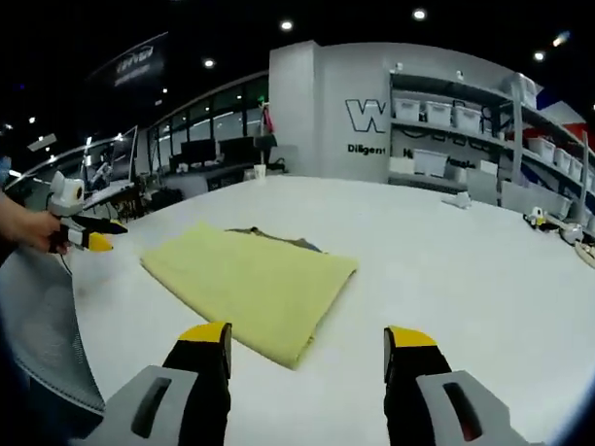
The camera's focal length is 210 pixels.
Which is at a greater distance from the camera, pixel 176,386 or the garment at 254,282?
Answer:
The garment at 254,282
Please report the distance between the lens and pixel 299,409.
Answer:
0.4 ft
Which sits further from the lens, pixel 421,132 or pixel 342,112?
Answer:
Pixel 342,112
the camera and pixel 382,119 more than 13 ft apart?
Answer:
No
